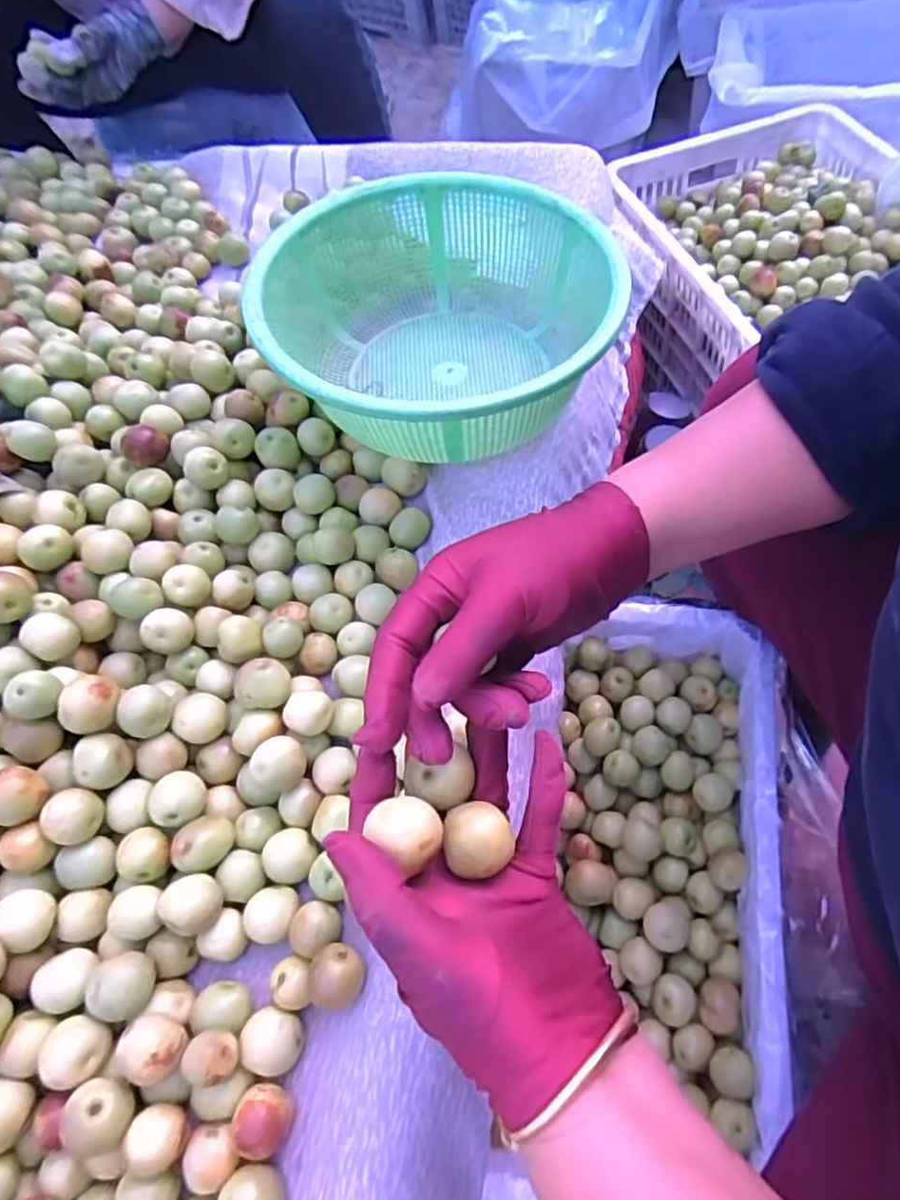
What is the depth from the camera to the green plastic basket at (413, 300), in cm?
50.9
